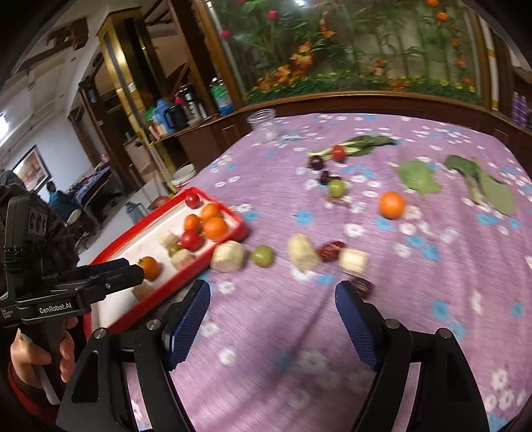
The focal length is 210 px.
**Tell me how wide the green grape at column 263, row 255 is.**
approximately 1.1 inches

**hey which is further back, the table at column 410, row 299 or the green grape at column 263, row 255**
the green grape

